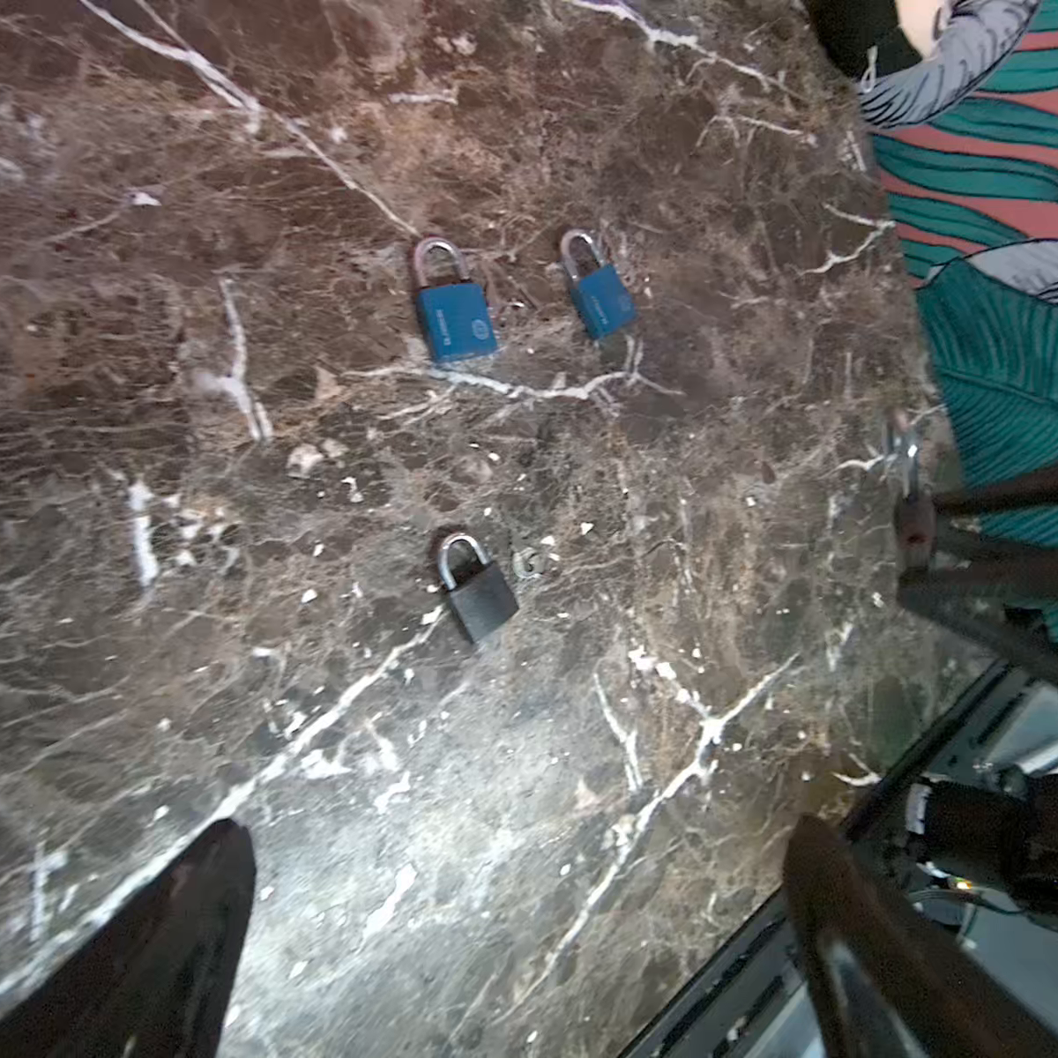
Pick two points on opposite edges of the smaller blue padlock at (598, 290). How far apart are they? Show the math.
Physical size: about 6.9 cm
Opposite edges: (570, 229), (616, 330)
Size in the image = sqrt((616 - 570)^2 + (330 - 229)^2) = 111 px
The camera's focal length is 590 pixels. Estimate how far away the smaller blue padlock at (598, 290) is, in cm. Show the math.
Distance from the camera = focal length * physical size / size in the image = 590 * 6.9 / 111 = 36.7 cm
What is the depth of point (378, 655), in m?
0.283
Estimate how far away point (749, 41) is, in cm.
50.3
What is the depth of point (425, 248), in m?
0.313
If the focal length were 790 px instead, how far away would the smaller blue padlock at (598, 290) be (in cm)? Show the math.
Distance from the camera = focal length * physical size / size in the image = 790 * 6.9 / 111 = 49.1 cm
